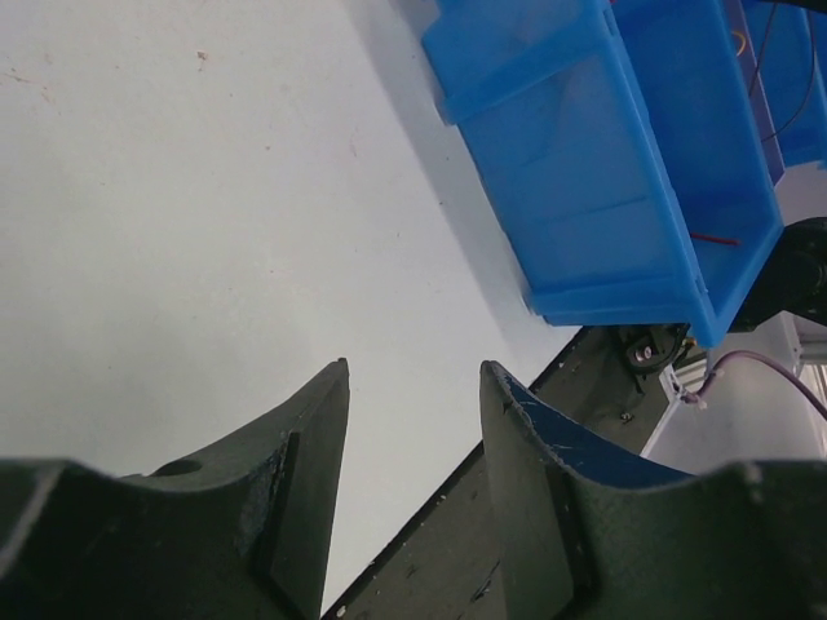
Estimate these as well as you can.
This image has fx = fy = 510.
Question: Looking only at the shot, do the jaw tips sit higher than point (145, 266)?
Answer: no

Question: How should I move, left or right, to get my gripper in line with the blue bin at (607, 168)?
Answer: right

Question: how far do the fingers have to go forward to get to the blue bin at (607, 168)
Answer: 14.1 cm

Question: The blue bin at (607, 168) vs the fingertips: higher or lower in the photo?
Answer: higher

